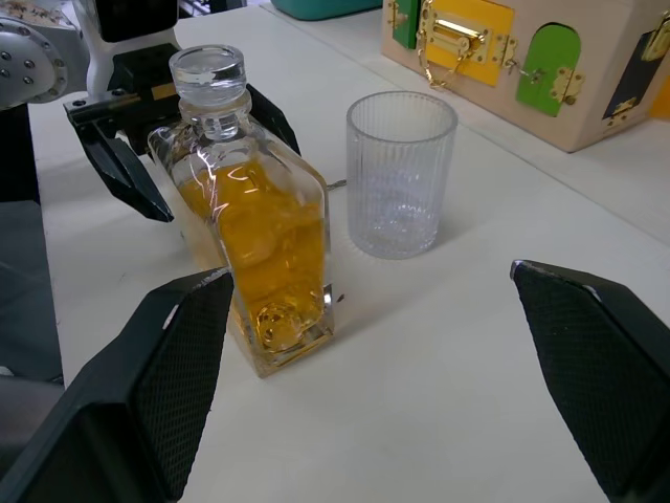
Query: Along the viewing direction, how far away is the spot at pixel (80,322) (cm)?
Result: About 25.2 centimeters
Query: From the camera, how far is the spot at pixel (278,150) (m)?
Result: About 0.179 meters
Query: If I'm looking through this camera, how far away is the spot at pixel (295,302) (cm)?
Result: About 20.5 centimeters
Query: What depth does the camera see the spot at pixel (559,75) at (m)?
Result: About 0.360 meters
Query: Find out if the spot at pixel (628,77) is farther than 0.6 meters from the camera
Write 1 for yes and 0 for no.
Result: 0
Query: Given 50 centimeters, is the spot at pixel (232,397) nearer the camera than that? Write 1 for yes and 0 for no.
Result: 1
